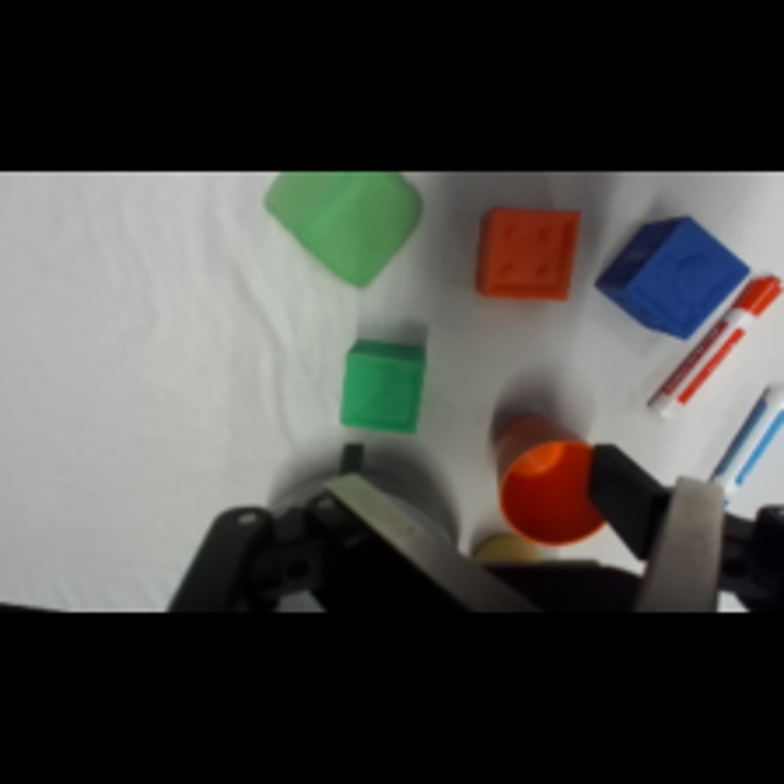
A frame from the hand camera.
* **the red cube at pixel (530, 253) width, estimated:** 58 millimeters
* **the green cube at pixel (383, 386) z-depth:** 303 millimeters
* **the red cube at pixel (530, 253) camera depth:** 276 millimeters
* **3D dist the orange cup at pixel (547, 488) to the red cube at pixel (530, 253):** 195 millimeters
